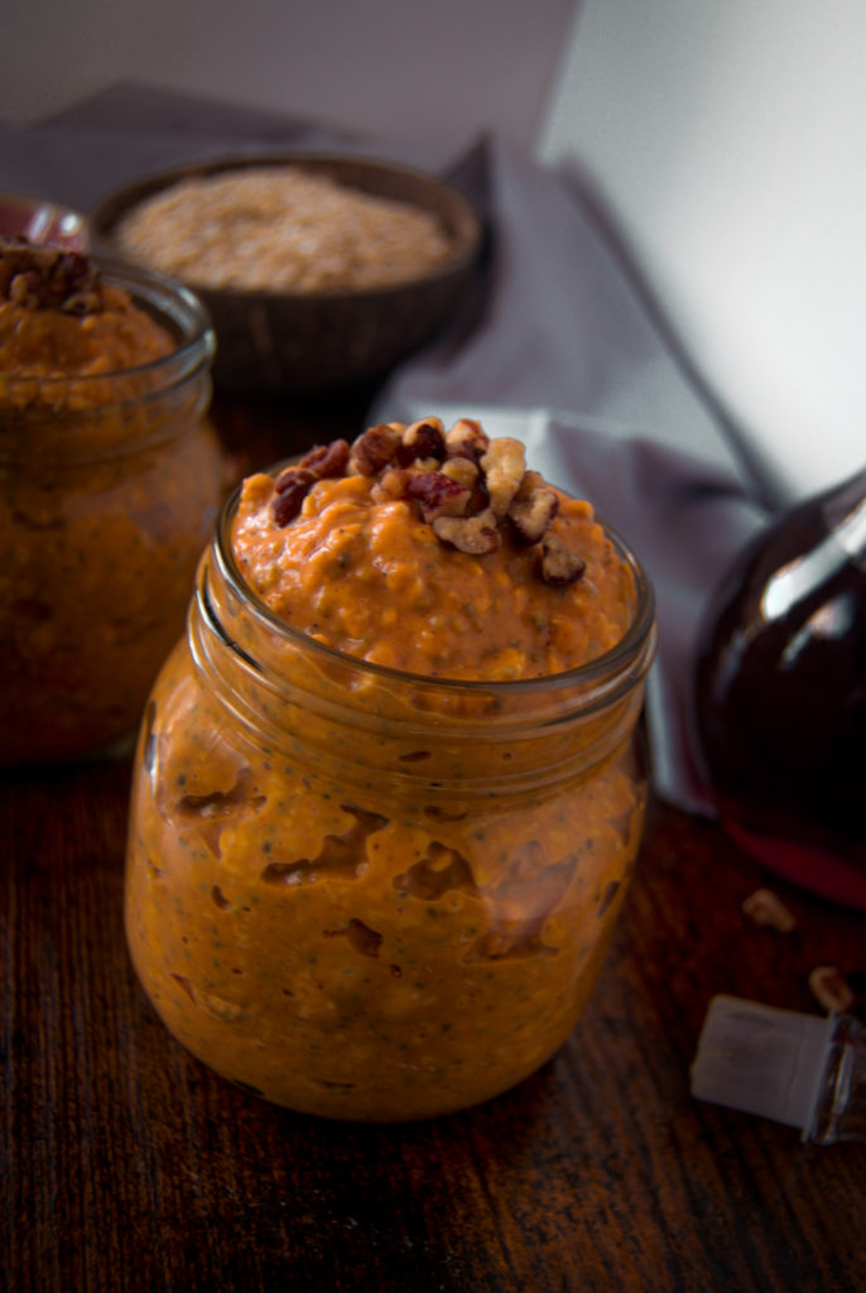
<question>Find the depth of the wooden bowl. In centimeters, please.</question>
<answer>The camera is 53.4 cm from the wooden bowl.</answer>
<question>What gripper opening do I need for the glass mason jar at (x=374, y=858)? In centimeters, please.</question>
<answer>Approximately 9.0 cm.</answer>
<question>In this picture, how far from the camera is the glass mason jar at (x=374, y=858)? In centimeters, please.</question>
<answer>30.2 cm.</answer>
<question>What is the real-world size of the wooden bowl at its longest? In centimeters, please.</question>
<answer>around 12.0 cm</answer>
<question>depth of the mason jar rim at (x=453, y=685)
In centimeters, please.</question>
<answer>It's 28.9 cm away.</answer>
<question>What would a ruler say the bowl rim at (x=316, y=160) is, lengthwise? In centimeters, please.</question>
<answer>I'd put the bowl rim at (x=316, y=160) at 13.5 cm.</answer>
<question>From this vantage point, how far off is the bowl rim at (x=316, y=160)? In centimeters, please.</question>
<answer>63.8 cm, roughly.</answer>
<question>Estimate the physical length of the mason jar rim at (x=453, y=685) from the picture. In centimeters, please.</question>
<answer>Approximately 7.8 cm.</answer>
